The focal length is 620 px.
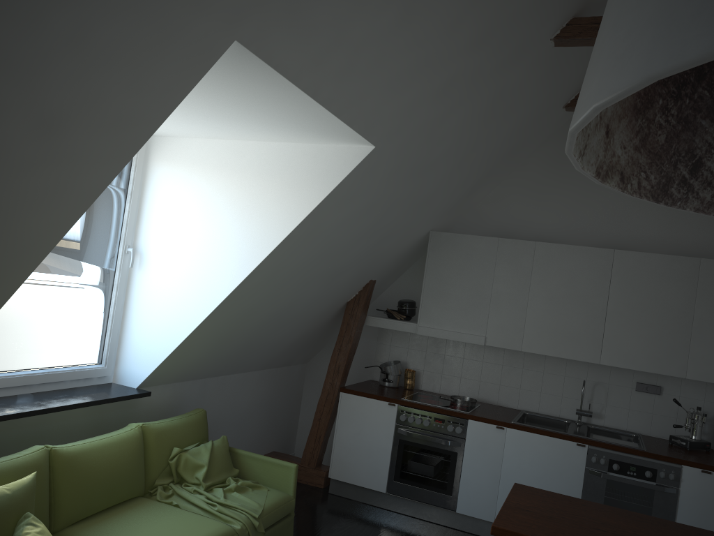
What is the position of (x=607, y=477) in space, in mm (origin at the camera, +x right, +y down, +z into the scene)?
(1797, 1497, 4433)

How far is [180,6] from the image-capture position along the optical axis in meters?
1.89

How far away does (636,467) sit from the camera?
4.40 metres

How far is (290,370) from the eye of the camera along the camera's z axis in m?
5.92

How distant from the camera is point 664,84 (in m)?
0.72

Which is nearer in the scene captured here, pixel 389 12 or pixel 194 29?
pixel 194 29

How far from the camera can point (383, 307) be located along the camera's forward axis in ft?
19.7

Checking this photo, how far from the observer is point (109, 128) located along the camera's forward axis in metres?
2.09

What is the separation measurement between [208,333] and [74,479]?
4.03 ft

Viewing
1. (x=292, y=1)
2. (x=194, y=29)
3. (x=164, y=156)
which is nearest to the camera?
(x=194, y=29)

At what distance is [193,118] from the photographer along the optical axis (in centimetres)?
340

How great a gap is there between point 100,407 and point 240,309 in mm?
1021

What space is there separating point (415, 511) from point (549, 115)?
339 cm

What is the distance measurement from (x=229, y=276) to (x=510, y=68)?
2156 mm

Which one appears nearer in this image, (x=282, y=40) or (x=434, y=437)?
(x=282, y=40)

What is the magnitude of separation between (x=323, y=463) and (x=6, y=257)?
4.42 meters

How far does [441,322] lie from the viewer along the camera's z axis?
5.30 m

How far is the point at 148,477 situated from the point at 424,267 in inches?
125

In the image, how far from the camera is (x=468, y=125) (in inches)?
161

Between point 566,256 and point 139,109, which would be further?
point 566,256

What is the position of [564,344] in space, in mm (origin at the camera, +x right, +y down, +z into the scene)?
(1651, 608, 4922)

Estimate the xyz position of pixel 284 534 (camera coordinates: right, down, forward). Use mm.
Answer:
(-452, 1667, 3875)

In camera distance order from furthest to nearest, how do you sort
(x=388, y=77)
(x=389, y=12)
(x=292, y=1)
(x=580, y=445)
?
(x=580, y=445)
(x=388, y=77)
(x=389, y=12)
(x=292, y=1)
